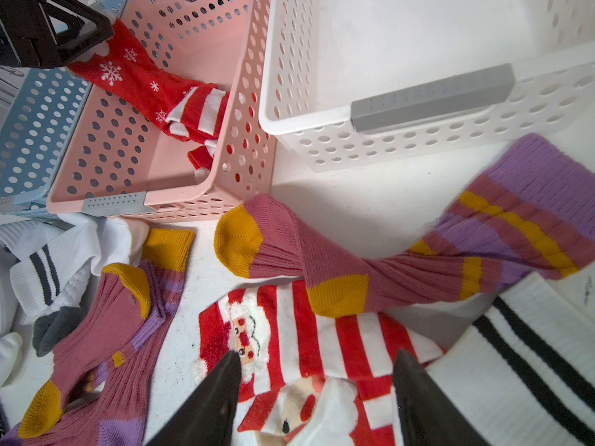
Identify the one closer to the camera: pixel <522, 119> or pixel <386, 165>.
pixel <522, 119>
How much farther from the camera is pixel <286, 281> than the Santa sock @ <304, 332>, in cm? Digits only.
3.7
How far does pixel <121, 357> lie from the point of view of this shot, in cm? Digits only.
25.6
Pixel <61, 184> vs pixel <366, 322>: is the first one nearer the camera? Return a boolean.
false
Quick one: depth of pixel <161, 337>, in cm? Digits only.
25.8
